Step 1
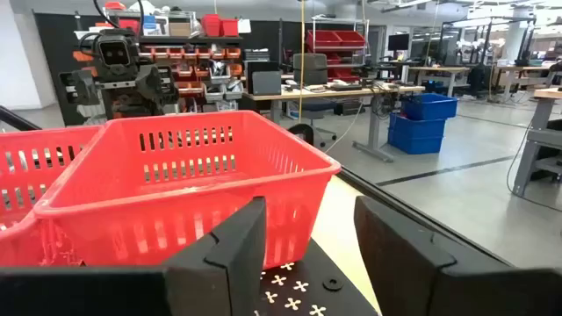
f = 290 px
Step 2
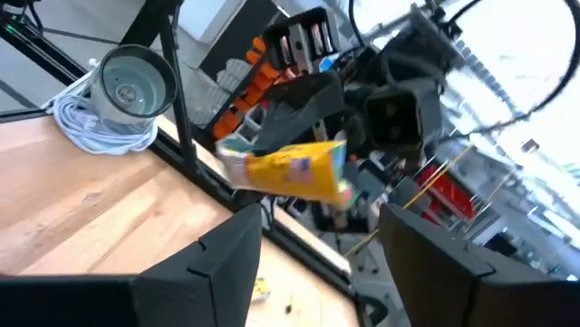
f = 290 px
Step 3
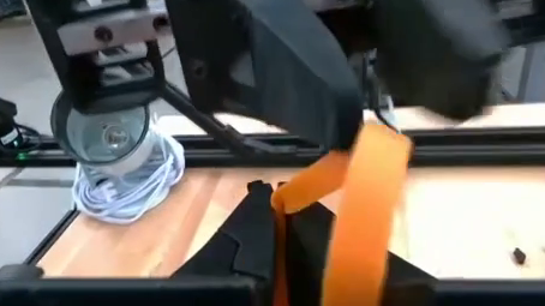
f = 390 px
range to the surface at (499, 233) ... 0.43 m.
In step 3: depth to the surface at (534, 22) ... 0.15 m.
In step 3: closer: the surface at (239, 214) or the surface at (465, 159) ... The surface at (239, 214).
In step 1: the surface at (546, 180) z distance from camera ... 2.56 m.
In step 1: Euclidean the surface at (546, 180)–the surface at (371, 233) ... 3.44 m.
